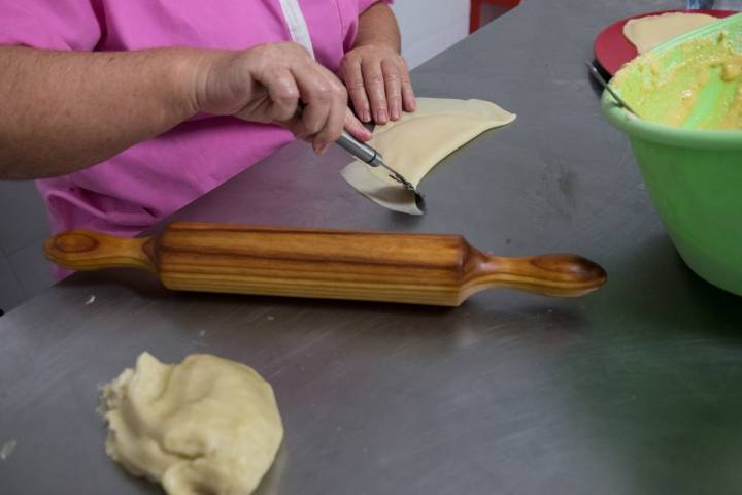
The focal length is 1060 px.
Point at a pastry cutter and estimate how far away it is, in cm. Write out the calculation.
Position in the image: (372, 159)
Opposite edges: (299, 104), (424, 198)
Size in pixels = √((424 − 299)² + (198 − 104)²) = 156 px
Physical size ≈ 13.5 cm
Distance = focal length × physical size / size in pixels = 1060 × 13.5 / 156 = 91.7 cm
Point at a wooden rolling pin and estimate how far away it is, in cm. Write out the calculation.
Position in the image: (325, 264)
Opposite edges: (44, 248), (605, 276)
Size in pixels = √((605 − 44)² + (276 − 248)²) = 562 px
Physical size ≈ 42.3 cm
Distance = focal length × physical size / size in pixels = 1060 × 42.3 / 562 = 79.8 cm
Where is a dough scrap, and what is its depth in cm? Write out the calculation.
Position in the image: (422, 145)
Opposite edges: (356, 189), (490, 102)
Size in pixels = √((490 − 356)² + (189 − 102)²) = 160 px
Physical size ≈ 14.9 cm
Distance = focal length × physical size / size in pixels = 1060 × 14.9 / 160 = 98.7 cm
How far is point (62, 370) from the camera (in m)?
0.784
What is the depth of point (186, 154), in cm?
98.9
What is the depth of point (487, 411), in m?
0.735
